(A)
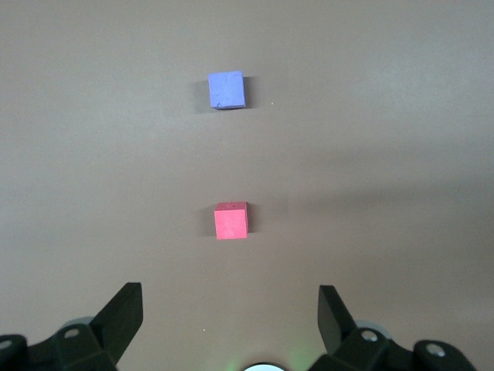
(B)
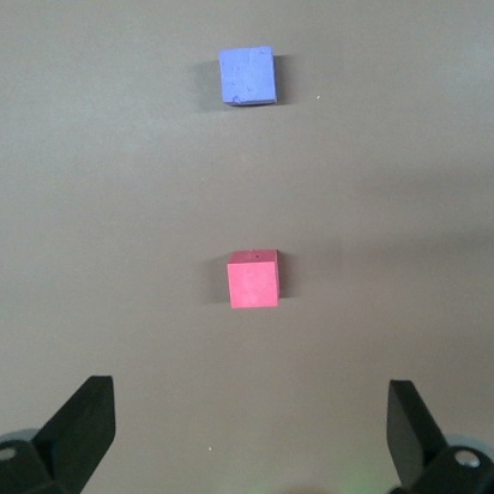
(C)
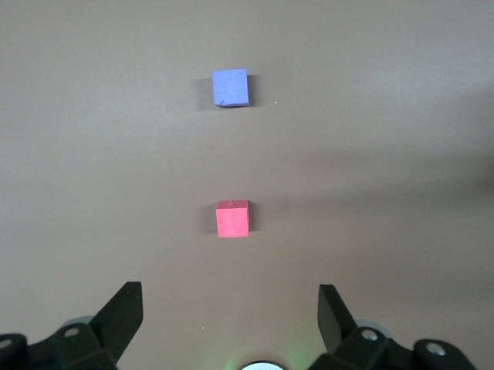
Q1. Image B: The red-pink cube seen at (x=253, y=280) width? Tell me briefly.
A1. I'd estimate 63mm.

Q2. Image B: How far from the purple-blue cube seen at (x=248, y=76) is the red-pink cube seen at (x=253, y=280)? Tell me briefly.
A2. Around 244mm, point to point.

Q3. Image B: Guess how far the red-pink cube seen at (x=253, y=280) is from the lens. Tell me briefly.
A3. Approximately 581mm.

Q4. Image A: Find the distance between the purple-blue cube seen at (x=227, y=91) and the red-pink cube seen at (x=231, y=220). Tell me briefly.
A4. About 240mm.

